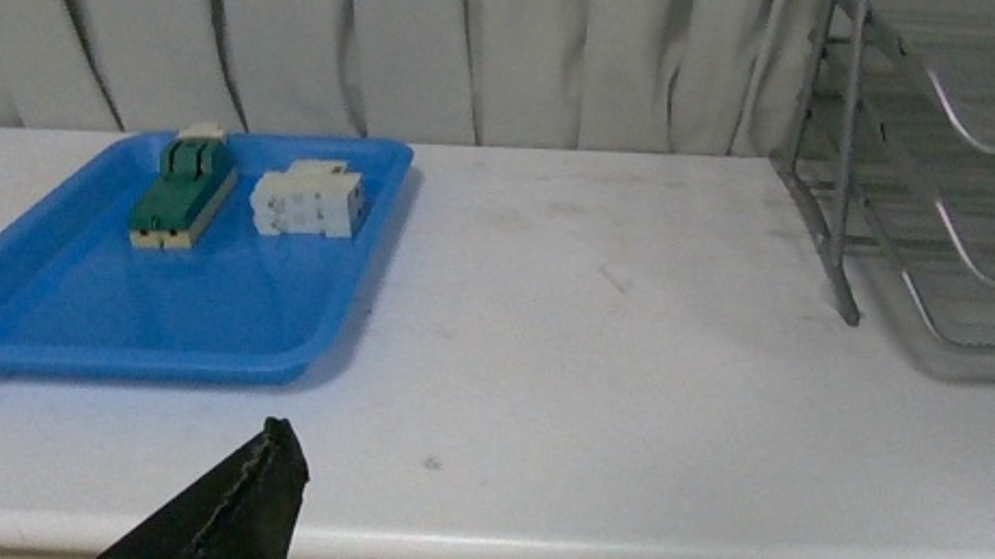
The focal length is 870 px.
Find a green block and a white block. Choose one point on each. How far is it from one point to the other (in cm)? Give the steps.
Green block: at (184, 188), depth ≈ 64.9 cm
White block: at (309, 197), depth ≈ 64.1 cm
Difference across the image ≈ 9.8 cm
Depth difference = 64.9 − 64.1 = 0.8 cm
Distance = √(difference across the image² + depth difference²) = √(9.8² + 0.8²) = 9.8 cm
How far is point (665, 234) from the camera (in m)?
0.68
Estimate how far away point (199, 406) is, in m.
0.49
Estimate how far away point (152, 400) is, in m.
0.49
